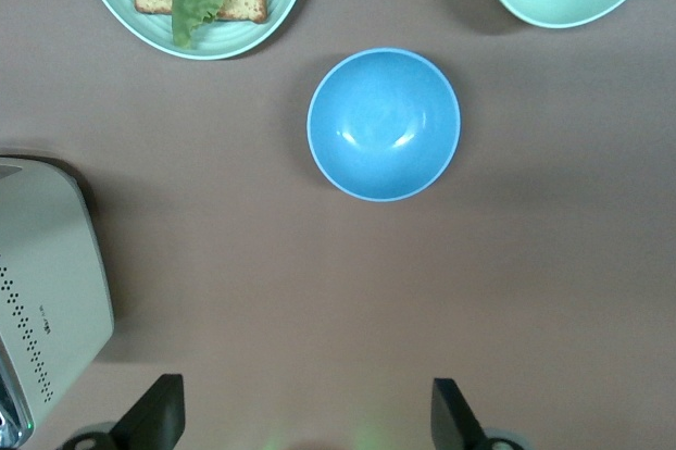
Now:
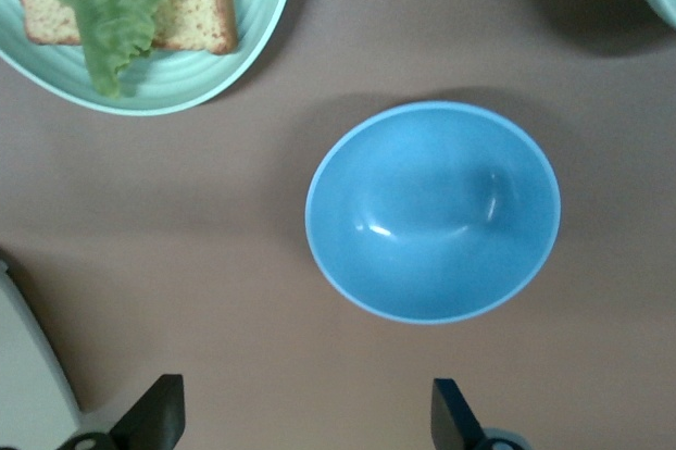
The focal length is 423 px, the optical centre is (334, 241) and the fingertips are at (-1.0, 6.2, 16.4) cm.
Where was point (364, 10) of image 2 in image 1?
[345, 0]
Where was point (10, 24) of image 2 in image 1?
[122, 1]
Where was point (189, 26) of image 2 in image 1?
[240, 3]
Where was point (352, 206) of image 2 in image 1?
[335, 122]
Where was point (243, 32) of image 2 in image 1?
[271, 10]
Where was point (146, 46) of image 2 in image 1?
[214, 12]
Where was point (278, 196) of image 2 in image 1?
[286, 123]
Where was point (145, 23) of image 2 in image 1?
out of view
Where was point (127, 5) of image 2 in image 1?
out of view
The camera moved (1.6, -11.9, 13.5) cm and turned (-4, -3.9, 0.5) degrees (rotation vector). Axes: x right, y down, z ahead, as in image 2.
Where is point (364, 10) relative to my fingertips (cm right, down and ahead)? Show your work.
Match in image 1: (345, 0)
Lens distortion: small
With the camera's turn undone = (345, 0) rotated by (4, 3.9, -0.5) degrees = (373, -42)
Disparity in y = -42 − 10 = -52 px
Pixels from centre = -42 − 241 = -283 px
Depth = (focal length × move down − pixels from centre × move ahead) ÷ disparity = (423 × (-11.9) − (-283) × 13.5) ÷ (-52) = (-5033.7 − (-3820.5)) ÷ (-52) = -1213.2 ÷ (-52) = 23.3 cm
Right of the camera ≈ 1.7 cm
Down from the camera ≈ -12.9 cm
From the fingertips = (right, down, depth) − fingertips = (1.7, -12.9, 23.3) − (-1.0, 6.2, 16.4) = (2.7, -19.1, 6.9) cm
If I closed now, would that point be between the fingertips? no
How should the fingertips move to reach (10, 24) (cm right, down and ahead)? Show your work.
Match in image 1: (122, 1)
Lens distortion: small
With the camera's turn undone = (122, 1) rotated by (4, 3.9, -0.5) degrees = (147, -29)
Disparity in x = 147 − 10 = 137 px
Pixels from centre = 147 − 334 = -187 px
Depth = (focal length × move right − pixels from centre × move ahead) ÷ disparity = (423 × 1.6 − (-187) × 13.5) ÷ 137 = (676.8 − (-2524.5)) ÷ 137 = 3201.3 ÷ 137 = 23.4 cm
Right of the camera ≈ -18.1 cm
Down from the camera ≈ -12.1 cm
From the fingertips = (right, down, depth) − fingertips = (-18.1, -12.1, 23.4) − (-1.0, 6.2, 16.4) = (-17.1, -18.3, 7.0) cm
If I closed now, would that point be between the fingertips? no
